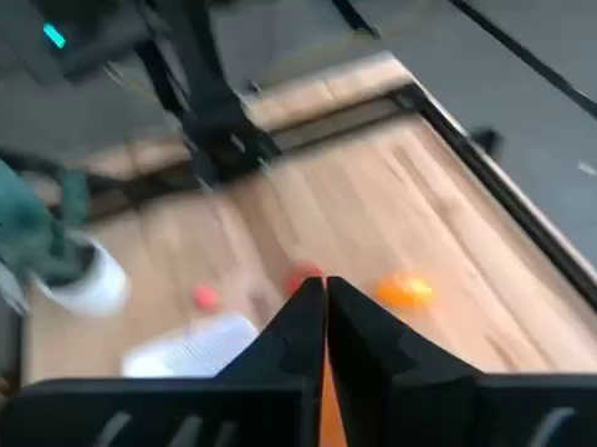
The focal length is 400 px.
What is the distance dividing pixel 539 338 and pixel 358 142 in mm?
413

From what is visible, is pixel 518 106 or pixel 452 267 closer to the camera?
pixel 452 267

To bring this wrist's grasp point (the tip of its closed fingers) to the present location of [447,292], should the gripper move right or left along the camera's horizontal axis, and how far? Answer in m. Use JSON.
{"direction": "right", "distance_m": 0.195}

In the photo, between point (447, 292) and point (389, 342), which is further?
point (447, 292)

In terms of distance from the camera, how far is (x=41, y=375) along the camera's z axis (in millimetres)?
529

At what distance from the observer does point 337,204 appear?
0.654 m

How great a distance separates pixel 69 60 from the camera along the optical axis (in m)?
0.853

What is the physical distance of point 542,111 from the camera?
1.937 m

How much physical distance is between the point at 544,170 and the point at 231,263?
5.414 ft

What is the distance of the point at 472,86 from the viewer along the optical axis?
2.072m

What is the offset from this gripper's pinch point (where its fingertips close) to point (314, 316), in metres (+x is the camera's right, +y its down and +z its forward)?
(-0.005, 0.000, -0.030)

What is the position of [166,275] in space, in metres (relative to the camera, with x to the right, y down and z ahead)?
(-0.201, 0.078, 0.604)

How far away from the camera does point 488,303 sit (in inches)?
21.26

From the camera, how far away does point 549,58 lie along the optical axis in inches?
83.23

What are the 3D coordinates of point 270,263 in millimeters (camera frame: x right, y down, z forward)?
(-42, 60, 600)

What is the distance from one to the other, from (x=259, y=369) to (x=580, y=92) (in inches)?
95.39

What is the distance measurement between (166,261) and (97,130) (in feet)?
5.655

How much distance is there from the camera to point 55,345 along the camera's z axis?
55.1cm

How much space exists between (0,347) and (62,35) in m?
1.162

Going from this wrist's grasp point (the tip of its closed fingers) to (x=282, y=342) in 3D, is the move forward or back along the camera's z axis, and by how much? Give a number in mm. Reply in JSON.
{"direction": "back", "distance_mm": 41}

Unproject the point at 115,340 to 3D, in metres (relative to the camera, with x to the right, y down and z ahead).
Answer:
(-0.255, 0.163, 0.550)

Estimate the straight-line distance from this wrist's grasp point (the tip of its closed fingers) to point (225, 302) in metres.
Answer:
0.483

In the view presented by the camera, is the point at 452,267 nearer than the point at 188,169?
Yes

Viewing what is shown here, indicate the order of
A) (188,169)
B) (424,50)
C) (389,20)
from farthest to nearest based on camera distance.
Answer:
(389,20), (424,50), (188,169)

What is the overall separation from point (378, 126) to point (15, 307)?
0.669m

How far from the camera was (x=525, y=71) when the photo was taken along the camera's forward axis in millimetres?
2099

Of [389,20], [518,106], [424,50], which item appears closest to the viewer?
[518,106]
